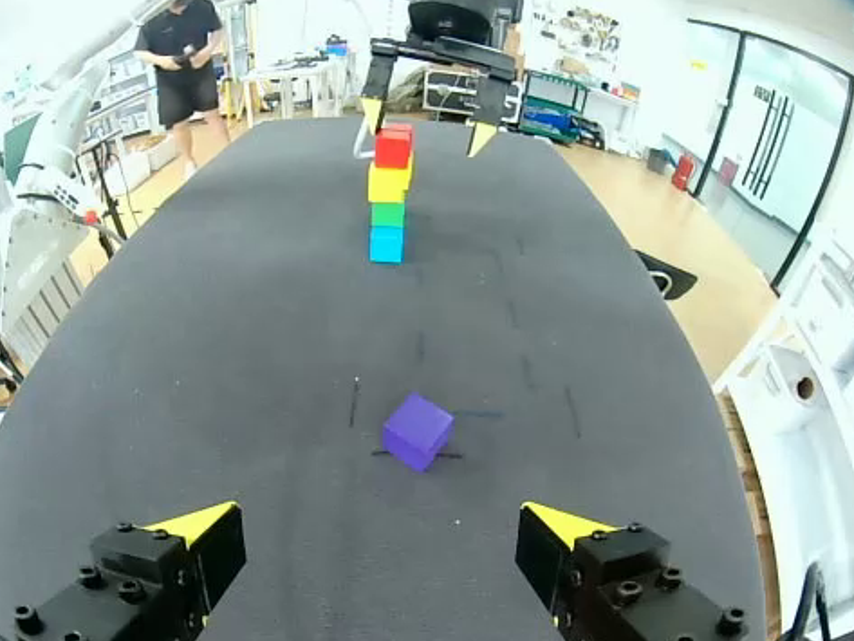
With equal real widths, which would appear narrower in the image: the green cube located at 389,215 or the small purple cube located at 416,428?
the green cube

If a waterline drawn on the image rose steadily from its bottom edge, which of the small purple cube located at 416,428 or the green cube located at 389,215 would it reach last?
the green cube

